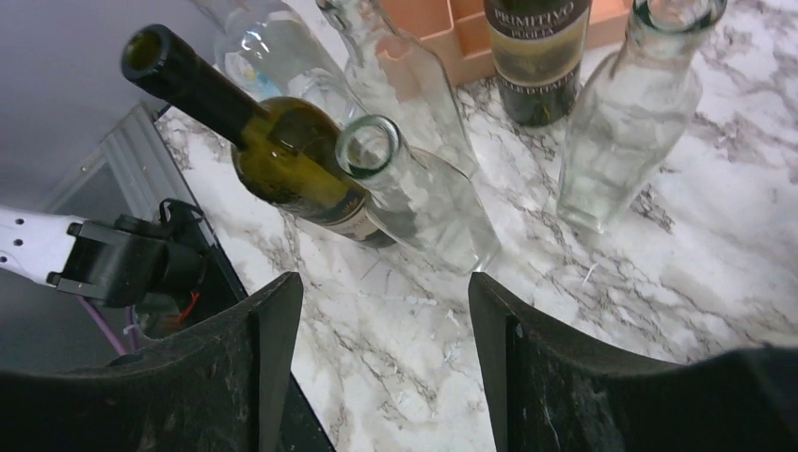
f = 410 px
distance gripper fingertips→the bottle at (280,134)?
~14 cm
Lateral shift needed to align the end effector with the marble?
24 cm to the right
How far does the TCP still need to travel forward to reach the level of the marble?
~10 cm
